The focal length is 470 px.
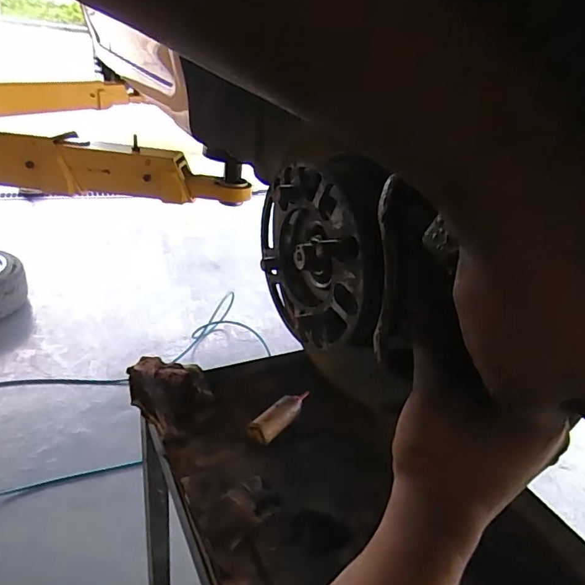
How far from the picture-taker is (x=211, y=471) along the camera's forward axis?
688 mm

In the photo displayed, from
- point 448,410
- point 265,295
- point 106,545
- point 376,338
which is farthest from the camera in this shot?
point 265,295

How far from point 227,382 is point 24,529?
981 mm

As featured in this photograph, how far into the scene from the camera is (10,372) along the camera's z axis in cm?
189.7

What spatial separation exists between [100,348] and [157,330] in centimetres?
29.0

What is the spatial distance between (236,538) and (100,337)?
1765 millimetres

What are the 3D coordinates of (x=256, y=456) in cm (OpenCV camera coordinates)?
(-5.6, 25.3, 72.1)

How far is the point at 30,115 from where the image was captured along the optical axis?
4.452 ft

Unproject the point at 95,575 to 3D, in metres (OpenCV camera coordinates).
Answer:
(-0.533, 0.766, 1.260)

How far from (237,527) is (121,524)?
3.159 ft

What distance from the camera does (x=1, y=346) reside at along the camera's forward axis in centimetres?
218.0

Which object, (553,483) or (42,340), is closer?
(553,483)

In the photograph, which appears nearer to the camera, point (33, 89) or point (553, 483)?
point (33, 89)

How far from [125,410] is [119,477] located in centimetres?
31.8

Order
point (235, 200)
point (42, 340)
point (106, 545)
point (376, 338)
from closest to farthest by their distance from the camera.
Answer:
point (376, 338)
point (235, 200)
point (106, 545)
point (42, 340)

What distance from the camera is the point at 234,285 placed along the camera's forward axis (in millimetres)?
2724

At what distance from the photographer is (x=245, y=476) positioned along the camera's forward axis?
679mm

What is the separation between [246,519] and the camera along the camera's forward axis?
0.617 m

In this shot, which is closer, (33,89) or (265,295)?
(33,89)

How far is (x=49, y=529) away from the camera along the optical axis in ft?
4.461

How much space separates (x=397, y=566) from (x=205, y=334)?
6.678 ft

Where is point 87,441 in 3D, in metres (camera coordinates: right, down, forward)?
(-0.725, 0.528, 1.644)

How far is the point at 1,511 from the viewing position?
4.542ft
